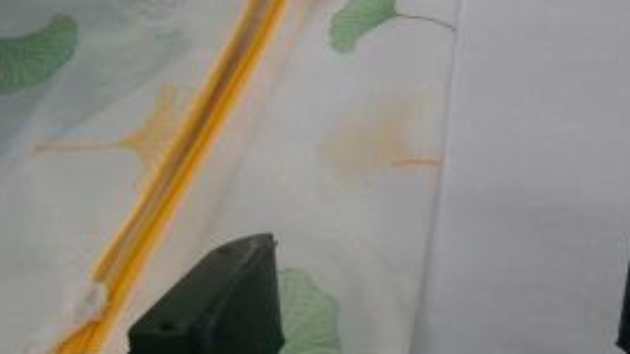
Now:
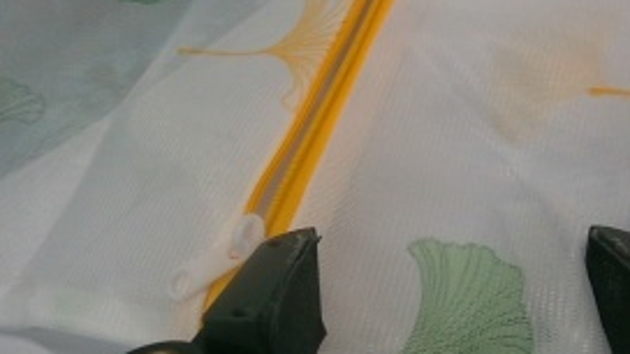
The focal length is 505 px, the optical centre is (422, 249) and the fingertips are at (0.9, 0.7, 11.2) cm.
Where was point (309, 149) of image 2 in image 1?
[154, 224]
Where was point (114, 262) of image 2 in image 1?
out of view
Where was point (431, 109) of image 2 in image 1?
[271, 185]
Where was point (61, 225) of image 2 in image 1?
out of view
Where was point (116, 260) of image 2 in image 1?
out of view
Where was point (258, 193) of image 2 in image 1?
[104, 264]
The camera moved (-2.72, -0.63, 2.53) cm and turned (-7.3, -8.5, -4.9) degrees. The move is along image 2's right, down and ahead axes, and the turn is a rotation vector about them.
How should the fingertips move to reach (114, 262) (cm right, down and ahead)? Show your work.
Same point in image 1: out of view, so can't triangulate
Estimated depth ≈ 14.9 cm
Right of the camera = (x - centre x) × depth / focal length = (114 - 422) × 14.9 / 505 = -9.1 cm
Down from the camera = (y - centre y) × depth / focal length = (262 - 249) × 14.9 / 505 = 0.4 cm
From the fingertips = (right, down, depth) - fingertips = (-9.1, 0.4, 14.9) - (0.9, 0.7, 11.2) = (-10.0, -0.3, 3.7) cm
Would the fingertips close on that exact spot? no
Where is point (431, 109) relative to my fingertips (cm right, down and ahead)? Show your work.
Same point in image 1: (271, 185)
Lens distortion: small
Corrected for the turn = (271, 185) rotated by (7.3, 8.5, 4.9) degrees = (356, 112)
Disparity in x = 356 - 431 = -75 px
Pixels from centre = 356 - 422 = -66 px
Depth = (focal length × move right - pixels from centre × move ahead) / disparity = (505 × (-2.72) - (-66) × 2.53) / (-75) = (-1373.6 - (-166.98)) / (-75) = -1206.62 / (-75) = 16.1 cm
Right of the camera = (x - centre x) × depth / focal length = (431 - 422) × 16.1 / 505 = 0.3 cm
Down from the camera = (y - centre y) × depth / focal length = (109 - 249) × 16.1 / 505 = -4.5 cm
From the fingertips = (right, down, depth) - fingertips = (0.3, -4.5, 16.1) - (0.9, 0.7, 11.2) = (-0.6, -5.2, 4.9) cm
Would the fingertips close on that exact spot? no
